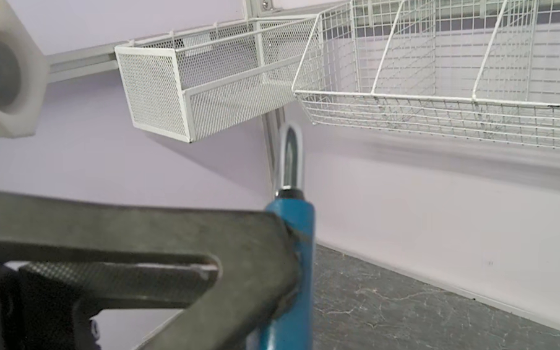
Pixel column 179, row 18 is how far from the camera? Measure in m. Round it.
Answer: Around 0.66 m.
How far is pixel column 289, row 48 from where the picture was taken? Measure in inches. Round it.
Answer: Around 28 in.
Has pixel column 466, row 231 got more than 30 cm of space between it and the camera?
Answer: Yes.
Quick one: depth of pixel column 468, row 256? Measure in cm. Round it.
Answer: Around 63 cm.
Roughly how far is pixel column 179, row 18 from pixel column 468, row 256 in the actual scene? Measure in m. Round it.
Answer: Around 0.55 m.
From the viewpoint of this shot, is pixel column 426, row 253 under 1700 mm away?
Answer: Yes.
